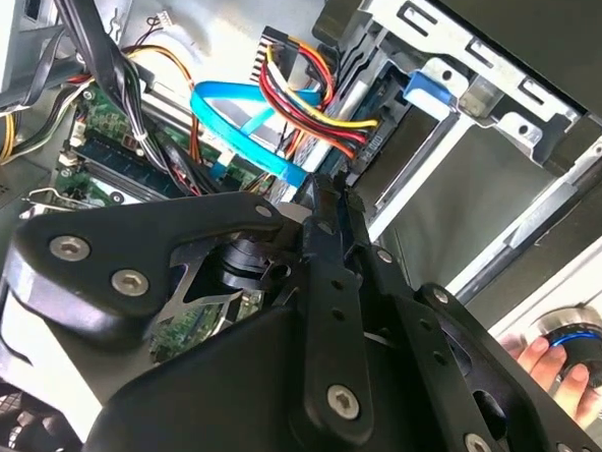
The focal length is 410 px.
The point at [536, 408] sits 3.4 inches from the camera.
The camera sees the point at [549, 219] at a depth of 5.9 inches.
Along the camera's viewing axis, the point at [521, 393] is 3.5 inches out.
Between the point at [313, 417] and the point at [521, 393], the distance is 2.3 inches.
